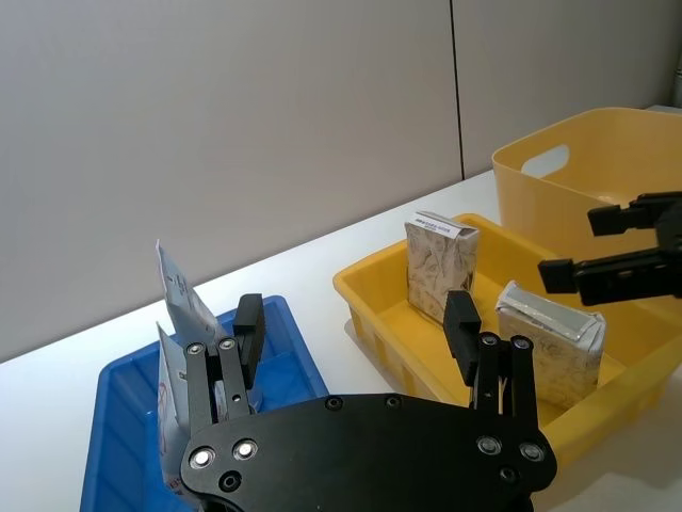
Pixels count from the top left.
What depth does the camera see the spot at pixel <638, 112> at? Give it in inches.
17.7
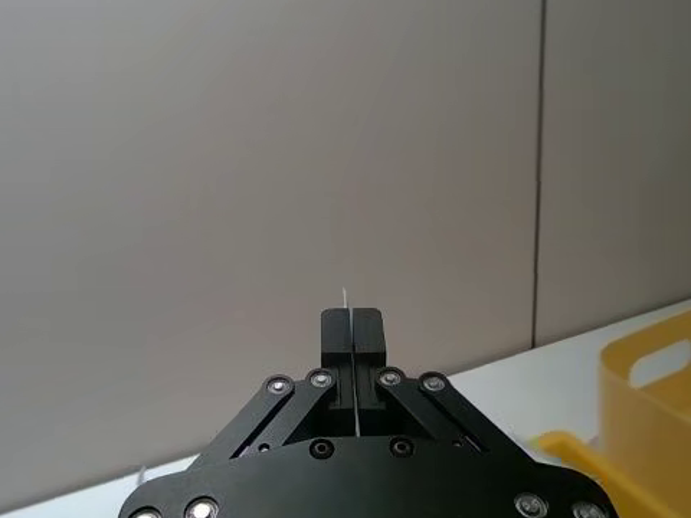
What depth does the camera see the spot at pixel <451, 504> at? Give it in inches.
4.2
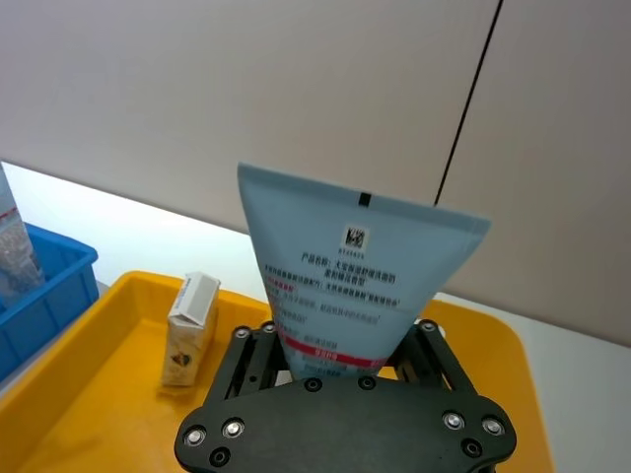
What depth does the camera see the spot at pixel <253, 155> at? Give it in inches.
21.7
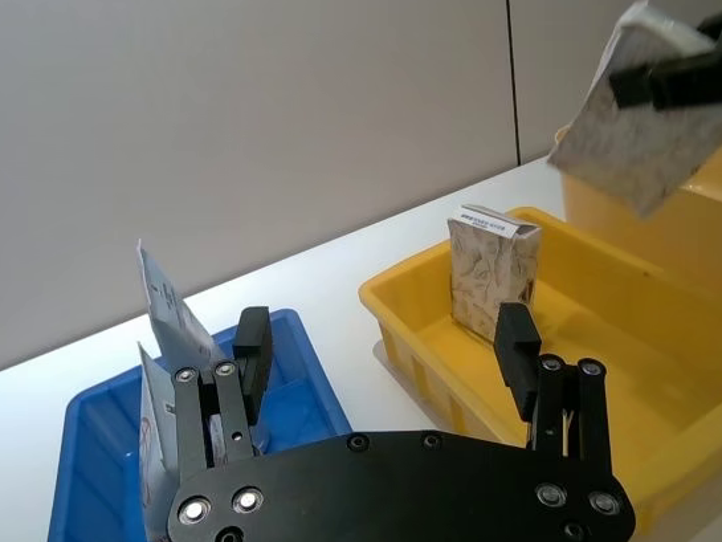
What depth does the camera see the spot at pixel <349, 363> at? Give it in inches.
18.1
